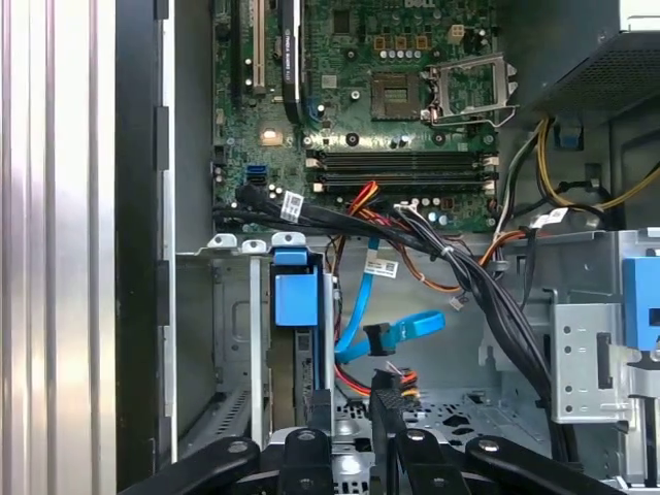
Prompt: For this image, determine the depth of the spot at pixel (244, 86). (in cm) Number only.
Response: 35.1

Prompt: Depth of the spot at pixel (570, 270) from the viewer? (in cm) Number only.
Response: 24.9

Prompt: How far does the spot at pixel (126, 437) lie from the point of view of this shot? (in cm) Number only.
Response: 19.2

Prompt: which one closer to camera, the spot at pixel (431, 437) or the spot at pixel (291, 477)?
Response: spot at pixel (291, 477)

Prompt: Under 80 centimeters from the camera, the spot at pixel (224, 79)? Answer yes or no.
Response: yes

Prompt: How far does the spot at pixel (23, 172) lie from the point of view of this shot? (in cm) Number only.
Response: 37.1

